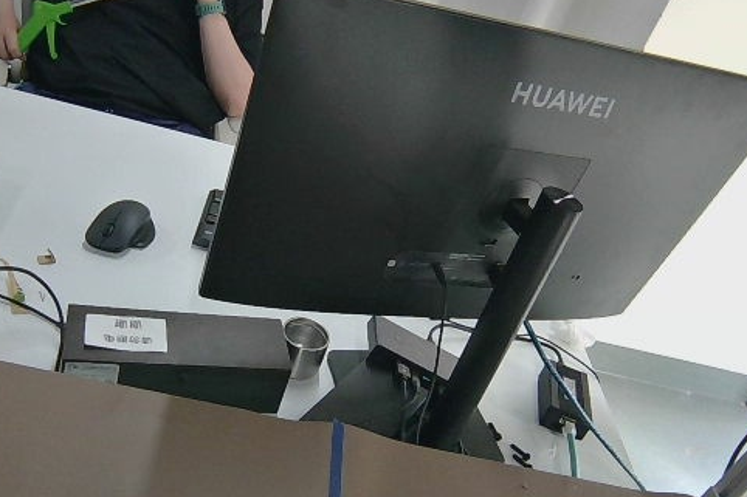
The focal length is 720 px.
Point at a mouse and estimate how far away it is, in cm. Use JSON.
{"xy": [126, 225], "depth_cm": 92.1}
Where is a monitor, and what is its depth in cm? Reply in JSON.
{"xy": [405, 119], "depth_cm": 59.0}
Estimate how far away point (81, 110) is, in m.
1.180
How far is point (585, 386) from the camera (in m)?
0.901
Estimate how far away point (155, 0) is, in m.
1.531
